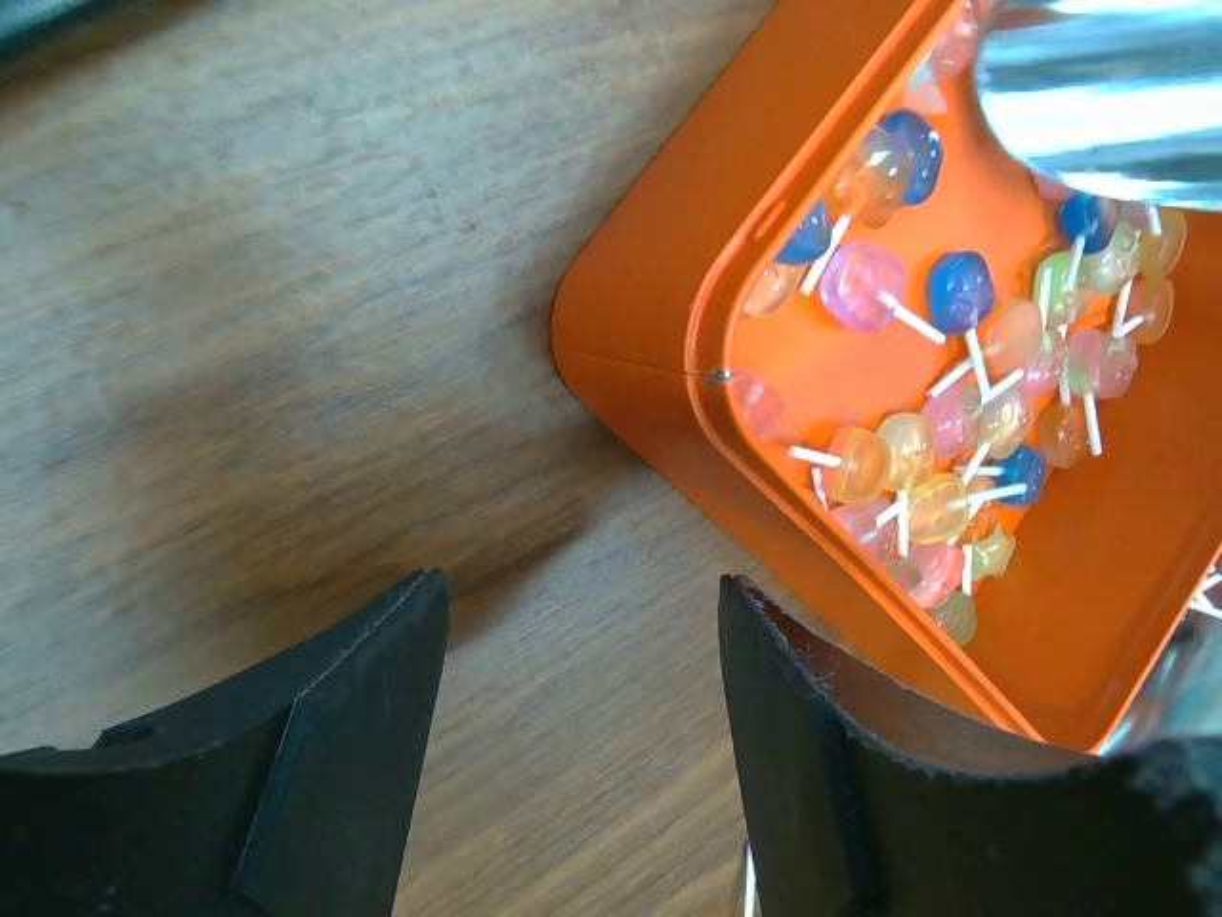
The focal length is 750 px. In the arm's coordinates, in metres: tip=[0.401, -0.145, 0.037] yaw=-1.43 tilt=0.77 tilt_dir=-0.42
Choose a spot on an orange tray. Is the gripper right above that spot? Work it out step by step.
Orange tray: pixel (655, 339)
Where the gripper would land: (536, 550)
Offset right in the image: about 0.002 m
Offset up in the image: about 0.050 m
Image right, in the arm's axes = (cos(yaw), sin(yaw)) = (cos(-1.43), sin(-1.43)) = (0.140, -0.990)
Image up, in the arm's axes = (-sin(yaw), cos(yaw)) = (0.990, 0.140)
Move = offset right * image right + offset up * image up = 0.002 * (0.140, -0.990) + 0.050 * (0.990, 0.140) = (0.050, 0.005) m
Goal = tip + move = (0.401, -0.145) + (0.050, 0.005) = (0.451, -0.140) m
Distance to move = sqrt(0.050^2 + 0.005^2) = 0.050 m
Lined up (within 0.02 m)? 0.050 >= 0.02, so no
